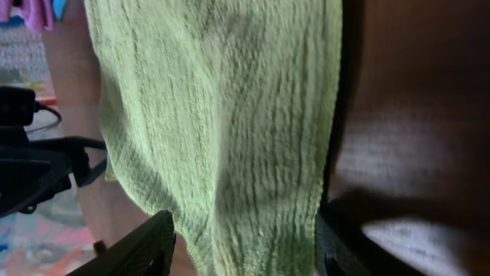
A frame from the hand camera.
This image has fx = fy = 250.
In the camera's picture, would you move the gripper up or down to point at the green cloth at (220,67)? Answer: Up
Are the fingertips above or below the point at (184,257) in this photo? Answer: Above
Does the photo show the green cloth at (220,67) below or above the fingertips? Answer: Above
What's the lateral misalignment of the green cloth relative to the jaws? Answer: Left: 0.4 in
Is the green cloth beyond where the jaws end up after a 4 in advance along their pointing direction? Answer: No
